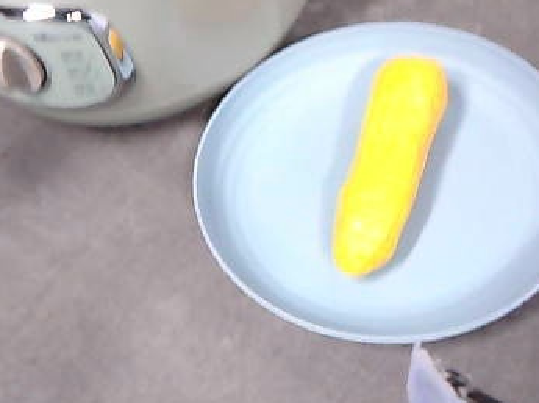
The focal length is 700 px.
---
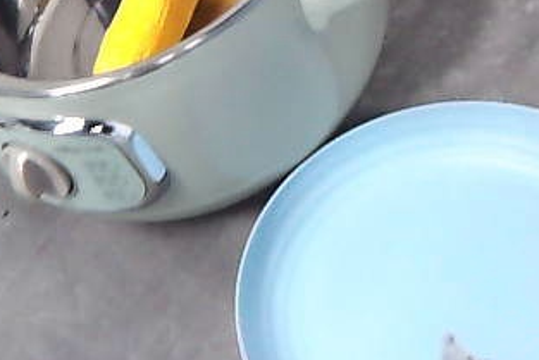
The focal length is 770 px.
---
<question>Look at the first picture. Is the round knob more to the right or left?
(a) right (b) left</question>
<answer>(b)</answer>
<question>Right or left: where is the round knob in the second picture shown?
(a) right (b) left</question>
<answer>(b)</answer>
